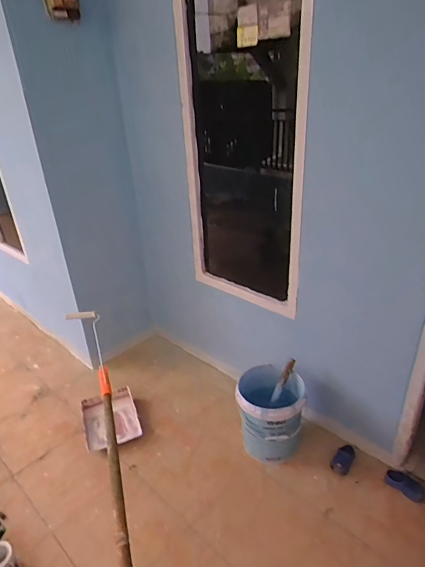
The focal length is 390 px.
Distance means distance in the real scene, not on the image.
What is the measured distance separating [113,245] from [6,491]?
4.753ft

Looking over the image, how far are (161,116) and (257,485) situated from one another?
6.139ft

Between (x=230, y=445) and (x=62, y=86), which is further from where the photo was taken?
(x=62, y=86)

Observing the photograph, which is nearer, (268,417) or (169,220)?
(268,417)

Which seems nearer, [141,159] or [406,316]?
[406,316]

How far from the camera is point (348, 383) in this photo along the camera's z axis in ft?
5.74

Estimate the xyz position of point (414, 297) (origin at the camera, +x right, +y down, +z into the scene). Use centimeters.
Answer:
(70.8, 5.2, 135.7)

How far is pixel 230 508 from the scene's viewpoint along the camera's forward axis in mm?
1586

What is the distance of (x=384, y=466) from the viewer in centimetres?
171.4

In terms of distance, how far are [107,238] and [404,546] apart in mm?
2166

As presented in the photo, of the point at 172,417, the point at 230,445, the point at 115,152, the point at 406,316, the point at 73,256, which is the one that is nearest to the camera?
the point at 406,316

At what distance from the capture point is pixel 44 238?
2216mm

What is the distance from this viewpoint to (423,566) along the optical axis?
4.467 feet

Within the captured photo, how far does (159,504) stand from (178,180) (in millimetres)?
1626

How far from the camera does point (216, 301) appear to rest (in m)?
2.21

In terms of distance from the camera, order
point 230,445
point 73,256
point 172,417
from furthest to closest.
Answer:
point 73,256
point 172,417
point 230,445

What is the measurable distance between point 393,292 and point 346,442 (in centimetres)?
87.2

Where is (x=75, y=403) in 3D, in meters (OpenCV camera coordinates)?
(-0.759, 0.667, 2.107)

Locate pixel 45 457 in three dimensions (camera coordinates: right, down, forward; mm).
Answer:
(-834, 867, 1882)

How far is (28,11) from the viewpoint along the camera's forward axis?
1.96 m

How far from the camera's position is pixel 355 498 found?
63.10 inches

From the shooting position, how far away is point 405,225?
126.5 cm

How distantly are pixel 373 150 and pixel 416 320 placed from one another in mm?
619
